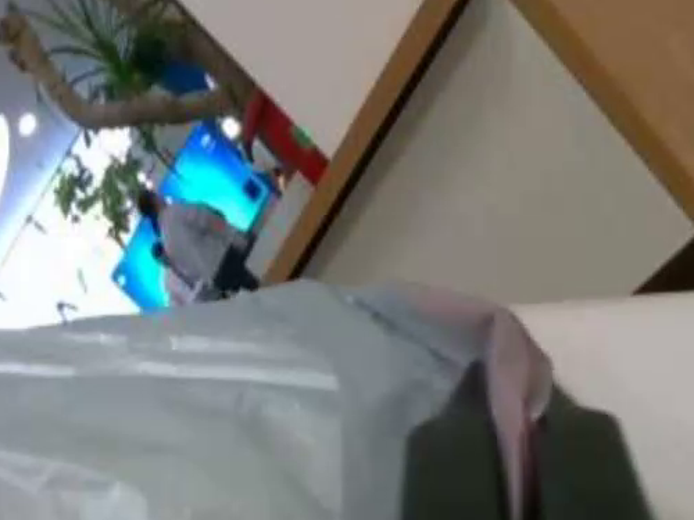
- camera range to the surface at (668,143): 33 cm
- line length the surface at (610,241) to the surface at (390,271): 14 cm
- camera range to the surface at (211,2): 80 cm
- estimated 3D distance, the surface at (435,45) to the surface at (668,143): 12 cm
- lens-to-surface at (421,232) distance: 41 cm
- depth to the surface at (435,45): 34 cm
- distant one of the surface at (390,271), the surface at (610,241): the surface at (390,271)
- the surface at (421,232) distance from the surface at (676,176): 15 cm
